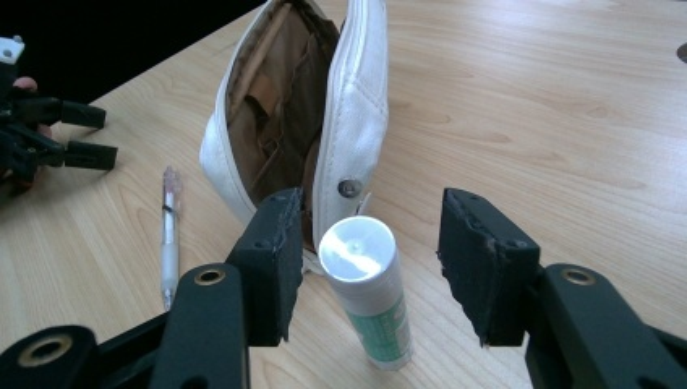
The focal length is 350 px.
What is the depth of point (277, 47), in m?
0.245
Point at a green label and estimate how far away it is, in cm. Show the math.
Pixel: (383, 328)
Edges: (362, 339), (407, 325)
Size in pixels = √((407 − 362)² + (339 − 325)²) = 47 px
Actual size ≈ 2.0 cm
Depth = focal length × actual size ÷ size in pixels = 350 × 2.0 ÷ 47 = 14.9 cm
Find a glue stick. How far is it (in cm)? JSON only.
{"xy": [358, 253], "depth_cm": 9.8}
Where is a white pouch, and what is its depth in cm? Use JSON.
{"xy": [297, 128], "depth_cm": 26.7}
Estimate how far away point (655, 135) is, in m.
0.235
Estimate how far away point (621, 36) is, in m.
0.314
